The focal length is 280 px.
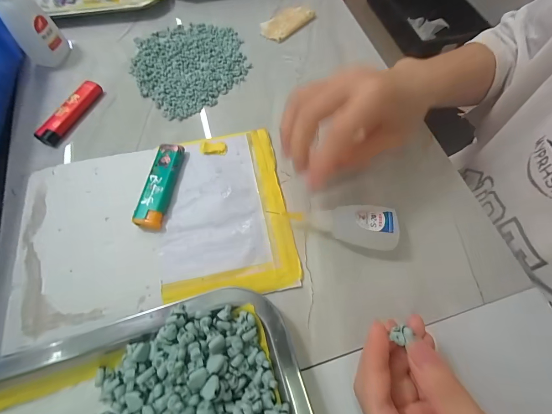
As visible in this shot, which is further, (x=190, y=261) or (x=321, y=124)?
(x=190, y=261)

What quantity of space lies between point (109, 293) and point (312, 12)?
384 mm

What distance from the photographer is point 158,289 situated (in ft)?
0.69

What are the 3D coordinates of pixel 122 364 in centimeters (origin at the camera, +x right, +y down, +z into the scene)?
(-10.1, 10.3, 18.2)

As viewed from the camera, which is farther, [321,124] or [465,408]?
[321,124]

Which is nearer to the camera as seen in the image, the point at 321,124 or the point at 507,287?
the point at 321,124

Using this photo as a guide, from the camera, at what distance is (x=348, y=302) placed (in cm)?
21.1

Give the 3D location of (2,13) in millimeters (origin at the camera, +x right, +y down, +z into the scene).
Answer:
(-267, -188, 271)

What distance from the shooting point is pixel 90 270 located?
0.712ft

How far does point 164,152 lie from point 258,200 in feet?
0.32

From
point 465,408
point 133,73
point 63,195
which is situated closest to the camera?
point 465,408

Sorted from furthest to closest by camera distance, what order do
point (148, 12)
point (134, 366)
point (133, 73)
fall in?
point (148, 12) > point (133, 73) > point (134, 366)

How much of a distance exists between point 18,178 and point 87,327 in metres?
0.16

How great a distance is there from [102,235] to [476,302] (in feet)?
0.99

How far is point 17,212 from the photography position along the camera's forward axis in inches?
9.48

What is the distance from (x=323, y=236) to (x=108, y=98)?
265 millimetres

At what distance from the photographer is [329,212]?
22.6cm

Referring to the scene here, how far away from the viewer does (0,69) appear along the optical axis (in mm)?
281

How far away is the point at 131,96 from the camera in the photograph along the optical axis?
298 mm

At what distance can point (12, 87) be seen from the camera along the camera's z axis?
29.3cm

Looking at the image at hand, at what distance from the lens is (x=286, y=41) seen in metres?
0.34

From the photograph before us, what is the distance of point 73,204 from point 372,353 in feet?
0.85

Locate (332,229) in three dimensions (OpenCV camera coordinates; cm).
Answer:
(4.6, 1.8, 22.3)
